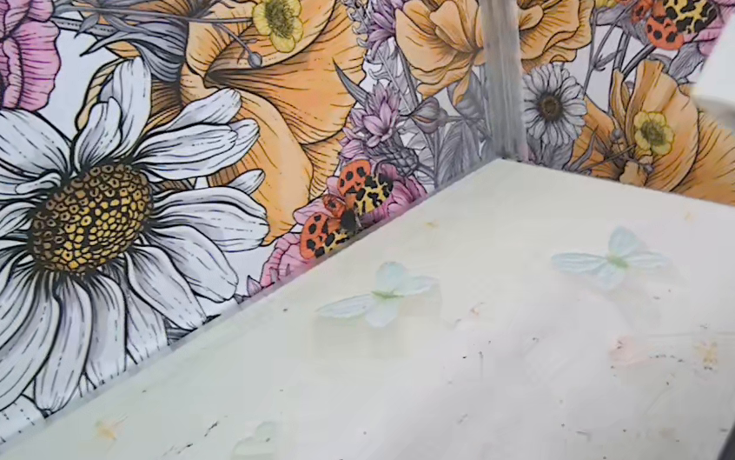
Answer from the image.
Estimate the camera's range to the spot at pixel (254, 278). Depth: 70.5 cm.
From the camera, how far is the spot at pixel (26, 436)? It's 58.7 cm away.
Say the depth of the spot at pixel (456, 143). Approximately 87.3 cm.
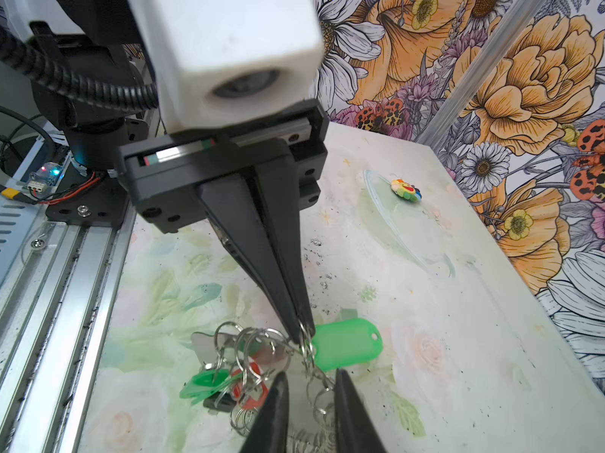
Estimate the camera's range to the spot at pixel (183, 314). Depth: 27.7 cm.
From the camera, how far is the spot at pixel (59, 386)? It's 21.5 cm away.
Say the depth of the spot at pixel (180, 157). Approximately 11.6 cm.
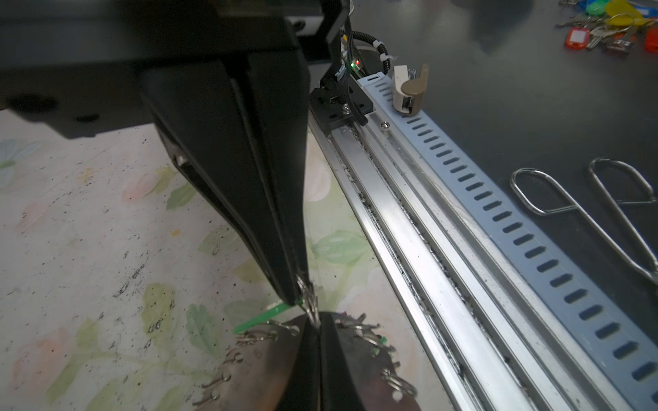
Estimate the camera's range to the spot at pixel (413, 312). Depth: 17.2 cm.
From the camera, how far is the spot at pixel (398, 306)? It's 17.5 cm away.
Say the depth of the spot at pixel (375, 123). Approximately 27.6 cm.
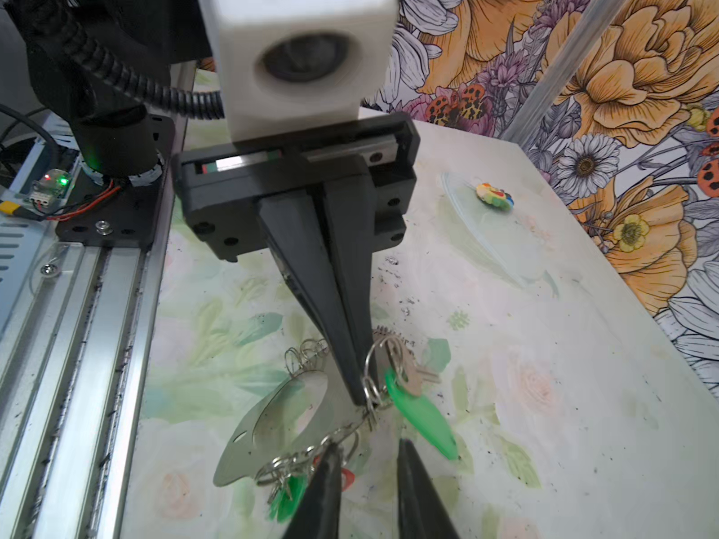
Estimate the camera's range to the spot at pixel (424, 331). Depth: 33.3 cm.
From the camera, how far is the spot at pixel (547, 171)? It's 72.8 cm away.
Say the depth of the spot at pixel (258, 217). Approximately 11.4 cm.
